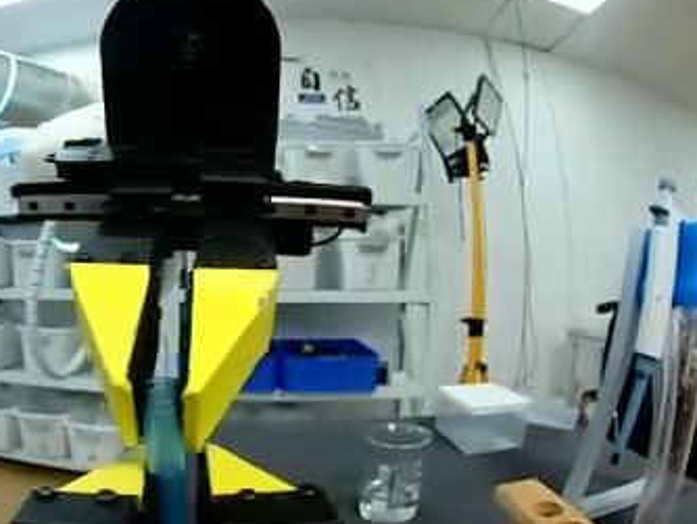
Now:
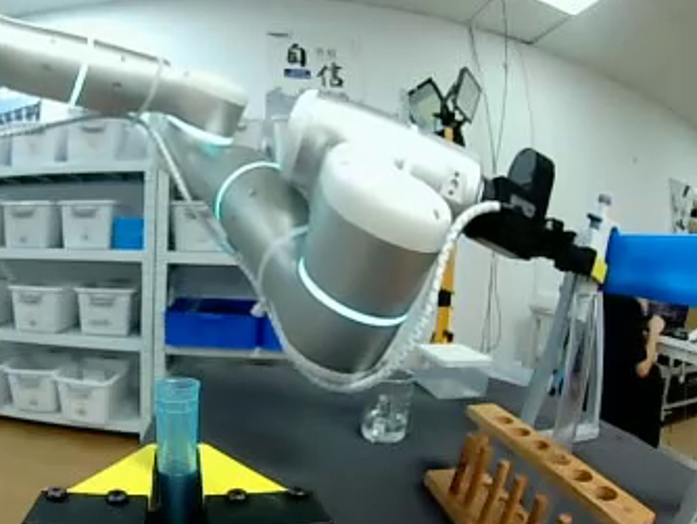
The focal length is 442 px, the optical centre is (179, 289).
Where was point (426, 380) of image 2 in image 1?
[452, 430]
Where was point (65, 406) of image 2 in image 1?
[76, 451]
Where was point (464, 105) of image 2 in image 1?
[485, 116]
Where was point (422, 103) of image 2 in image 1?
[442, 119]
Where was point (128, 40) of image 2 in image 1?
hidden
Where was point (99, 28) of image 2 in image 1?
hidden
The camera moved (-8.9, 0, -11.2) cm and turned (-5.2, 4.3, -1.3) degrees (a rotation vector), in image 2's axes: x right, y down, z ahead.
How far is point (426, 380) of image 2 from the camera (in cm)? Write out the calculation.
Match in image 1: (452, 430)
Lens distortion: too large to triangulate
Estimated depth ~ 66.0 cm
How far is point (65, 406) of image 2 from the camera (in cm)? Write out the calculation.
Match in image 1: (76, 451)
Lens distortion: too large to triangulate
Estimated depth ~ 207.9 cm
